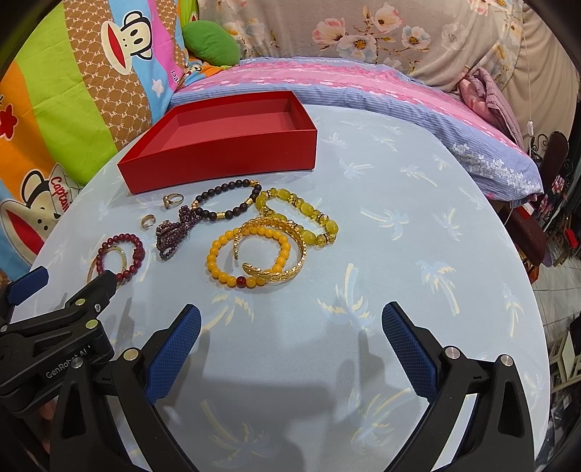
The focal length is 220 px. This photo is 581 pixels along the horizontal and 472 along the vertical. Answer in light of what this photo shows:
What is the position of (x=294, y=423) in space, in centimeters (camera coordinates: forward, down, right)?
(10.0, 10.4, 0.2)

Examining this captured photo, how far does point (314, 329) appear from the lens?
0.460 ft

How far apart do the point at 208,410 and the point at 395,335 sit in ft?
0.38

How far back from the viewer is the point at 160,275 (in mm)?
165

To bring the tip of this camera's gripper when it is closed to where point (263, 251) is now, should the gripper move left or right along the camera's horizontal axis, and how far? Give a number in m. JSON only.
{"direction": "left", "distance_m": 0.024}

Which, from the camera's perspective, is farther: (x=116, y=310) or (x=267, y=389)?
(x=116, y=310)

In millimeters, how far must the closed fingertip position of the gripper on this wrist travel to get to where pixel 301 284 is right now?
35

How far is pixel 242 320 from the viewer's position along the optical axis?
0.472 ft

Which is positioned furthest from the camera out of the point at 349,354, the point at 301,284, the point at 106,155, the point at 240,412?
the point at 106,155

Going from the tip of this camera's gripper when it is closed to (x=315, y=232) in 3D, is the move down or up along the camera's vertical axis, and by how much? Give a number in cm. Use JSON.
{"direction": "up", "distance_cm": 4.7}

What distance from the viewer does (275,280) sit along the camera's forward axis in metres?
0.16

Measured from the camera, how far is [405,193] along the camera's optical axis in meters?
0.23

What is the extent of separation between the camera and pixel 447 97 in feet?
2.51

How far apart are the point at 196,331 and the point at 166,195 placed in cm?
16.9

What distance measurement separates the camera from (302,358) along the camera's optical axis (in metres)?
0.13

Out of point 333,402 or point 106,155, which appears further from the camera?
point 106,155

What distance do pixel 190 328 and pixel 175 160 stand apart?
0.635ft

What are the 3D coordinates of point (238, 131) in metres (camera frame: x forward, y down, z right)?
(0.335, -0.188, -0.088)

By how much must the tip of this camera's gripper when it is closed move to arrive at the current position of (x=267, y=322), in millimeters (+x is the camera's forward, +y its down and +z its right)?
(14, 16, -17)

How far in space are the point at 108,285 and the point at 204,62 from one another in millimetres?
1023

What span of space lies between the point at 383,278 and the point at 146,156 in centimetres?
26.7

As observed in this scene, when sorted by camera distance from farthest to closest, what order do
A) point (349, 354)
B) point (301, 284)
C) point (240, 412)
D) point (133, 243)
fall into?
point (133, 243), point (301, 284), point (349, 354), point (240, 412)

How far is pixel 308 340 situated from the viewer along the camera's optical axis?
13.6 centimetres

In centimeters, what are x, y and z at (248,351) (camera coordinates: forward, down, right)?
(13.0, 6.8, -2.8)

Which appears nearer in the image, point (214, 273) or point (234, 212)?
point (214, 273)

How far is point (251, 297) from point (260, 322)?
0.78 inches

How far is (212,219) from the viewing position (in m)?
0.20
